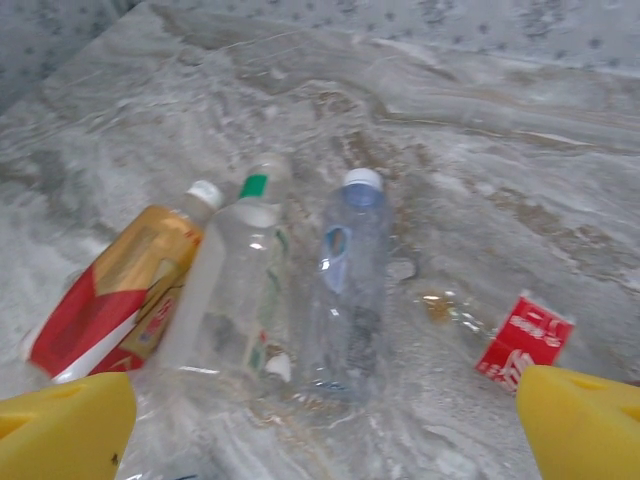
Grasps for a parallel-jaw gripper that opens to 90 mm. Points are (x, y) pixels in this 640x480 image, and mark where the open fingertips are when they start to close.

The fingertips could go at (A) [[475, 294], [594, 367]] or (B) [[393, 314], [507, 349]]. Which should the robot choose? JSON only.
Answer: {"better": "A", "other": "finger_hits_object"}

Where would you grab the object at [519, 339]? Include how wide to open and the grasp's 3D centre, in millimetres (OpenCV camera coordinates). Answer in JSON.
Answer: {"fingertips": [[476, 327], [559, 380]], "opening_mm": 54, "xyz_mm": [121, 70, 241]}

